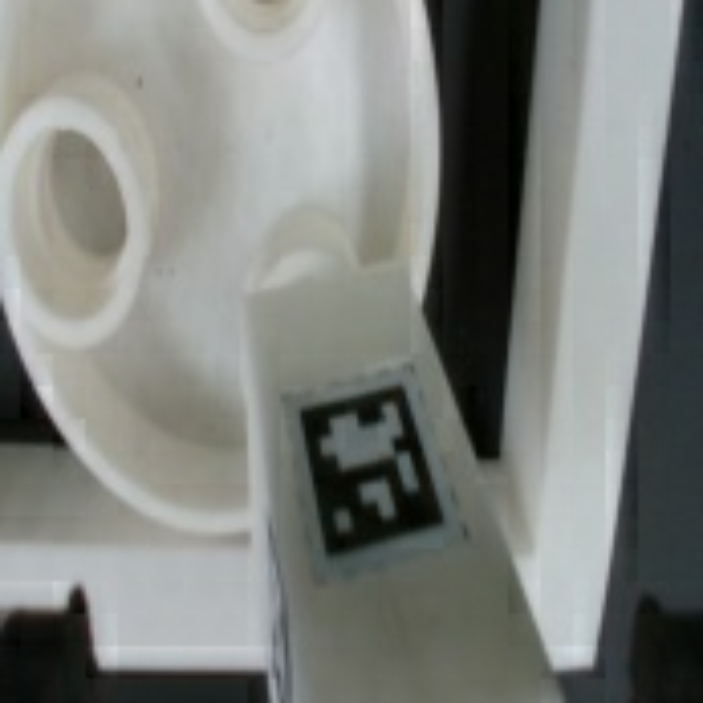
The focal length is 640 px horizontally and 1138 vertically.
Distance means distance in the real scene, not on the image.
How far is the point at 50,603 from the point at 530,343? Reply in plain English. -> The distance is about 12.8 centimetres.
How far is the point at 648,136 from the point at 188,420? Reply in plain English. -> The distance is about 12.1 centimetres.
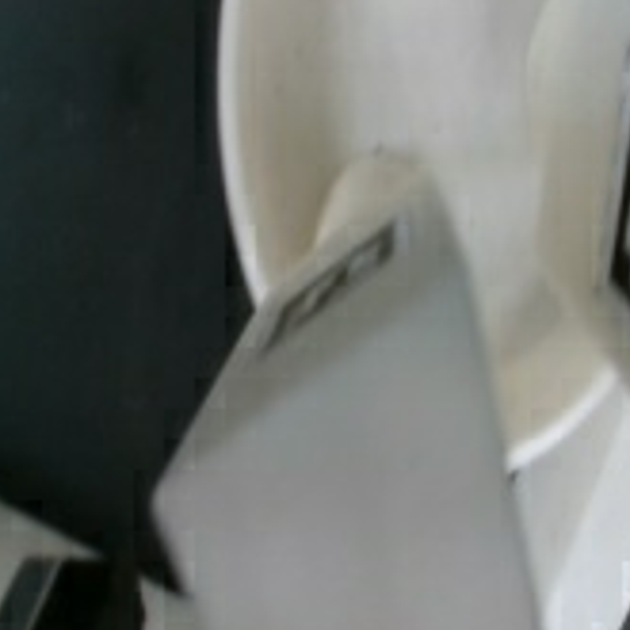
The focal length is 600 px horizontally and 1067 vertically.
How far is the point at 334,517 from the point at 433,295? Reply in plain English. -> The distance is about 1.8 centimetres.
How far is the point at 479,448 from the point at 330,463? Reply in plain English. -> The distance is about 1.6 centimetres.
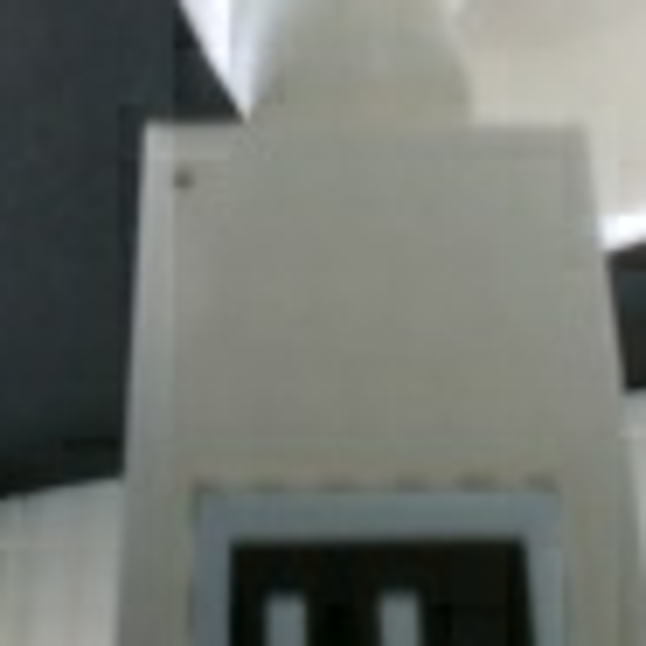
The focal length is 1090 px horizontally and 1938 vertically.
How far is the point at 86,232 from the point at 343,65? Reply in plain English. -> The distance is about 10.6 centimetres.
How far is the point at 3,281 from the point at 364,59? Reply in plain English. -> The distance is about 11.7 centimetres.
